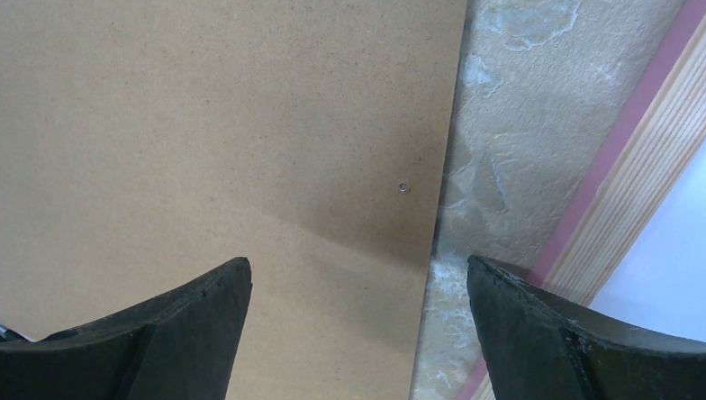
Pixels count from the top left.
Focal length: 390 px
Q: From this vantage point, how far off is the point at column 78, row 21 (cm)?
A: Approximately 18.0 centimeters.
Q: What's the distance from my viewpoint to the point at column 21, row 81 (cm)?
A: Approximately 21.1 centimeters.
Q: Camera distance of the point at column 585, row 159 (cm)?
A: Approximately 12.1 centimeters.
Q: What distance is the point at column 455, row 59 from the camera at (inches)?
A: Approximately 4.9 inches.
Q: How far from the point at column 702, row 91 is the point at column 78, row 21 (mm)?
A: Approximately 239 millimeters.
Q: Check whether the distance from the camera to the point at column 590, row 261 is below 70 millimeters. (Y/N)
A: N.
